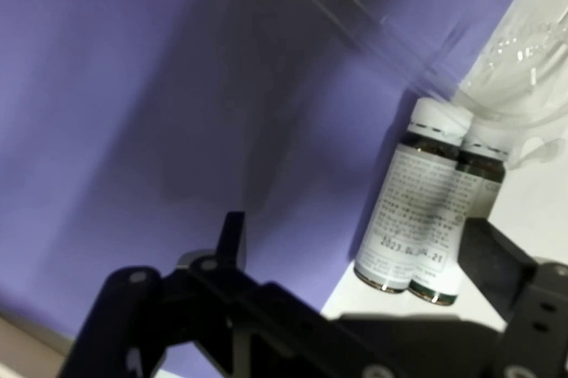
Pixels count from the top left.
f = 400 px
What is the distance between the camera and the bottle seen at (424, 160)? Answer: Roughly 16.4cm from the viewpoint.
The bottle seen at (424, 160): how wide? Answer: Close to 2.3cm.
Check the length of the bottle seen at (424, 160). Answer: It's 8.4cm long.
